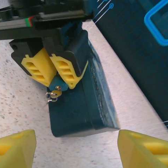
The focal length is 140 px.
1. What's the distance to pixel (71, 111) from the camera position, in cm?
Roughly 18.0cm.
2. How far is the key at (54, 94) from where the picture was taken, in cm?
Roughly 16.8cm.
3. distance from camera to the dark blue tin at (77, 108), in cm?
Roughly 17.6cm.
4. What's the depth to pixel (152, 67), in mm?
Roughly 542mm.
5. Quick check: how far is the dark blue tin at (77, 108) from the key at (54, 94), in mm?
Roughly 35mm.
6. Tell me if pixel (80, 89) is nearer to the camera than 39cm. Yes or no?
Yes.
